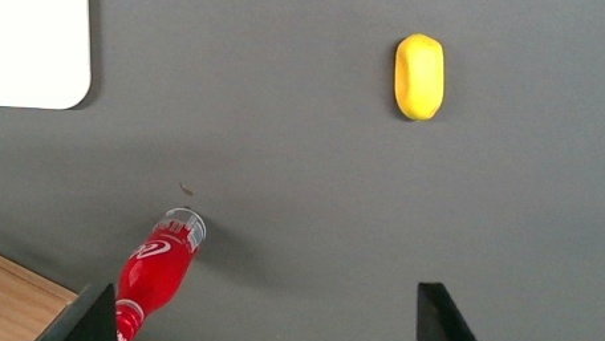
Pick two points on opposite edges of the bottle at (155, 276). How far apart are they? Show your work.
True size ≈ 4.9 cm
Opposite edges: (128, 263), (177, 288)
Apparent size = √((177 - 128)² + (288 - 263)²) = 55 px
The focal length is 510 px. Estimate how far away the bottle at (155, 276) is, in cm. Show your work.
Distance from the camera = focal length · true size / apparent size = 510 · 4.9 / 55 = 45.4 cm
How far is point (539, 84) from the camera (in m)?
0.515
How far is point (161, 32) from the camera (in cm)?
51.8
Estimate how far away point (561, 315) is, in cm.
56.7
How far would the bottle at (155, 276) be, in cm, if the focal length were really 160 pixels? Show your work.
Distance from the camera = focal length · true size / apparent size = 160 · 4.9 / 55 = 14.3 cm
